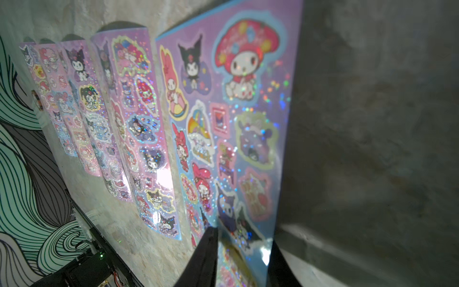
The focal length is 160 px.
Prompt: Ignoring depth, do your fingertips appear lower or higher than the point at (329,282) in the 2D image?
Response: higher

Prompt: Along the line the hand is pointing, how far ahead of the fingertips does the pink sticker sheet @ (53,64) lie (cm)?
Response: 13

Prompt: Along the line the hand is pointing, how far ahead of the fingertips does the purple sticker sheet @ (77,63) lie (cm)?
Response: 9

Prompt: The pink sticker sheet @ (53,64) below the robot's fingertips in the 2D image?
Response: no

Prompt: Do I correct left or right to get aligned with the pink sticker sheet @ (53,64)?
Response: left

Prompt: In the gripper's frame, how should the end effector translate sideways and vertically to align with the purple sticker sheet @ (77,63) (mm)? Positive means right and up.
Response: -140, 82

